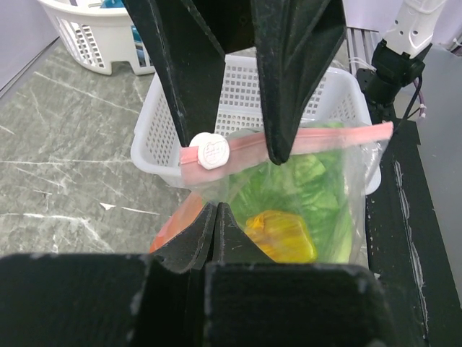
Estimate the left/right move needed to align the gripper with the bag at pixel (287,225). Best guess: 4.4 cm to the right.
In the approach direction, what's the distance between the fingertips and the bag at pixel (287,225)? Something like 1.2 cm.
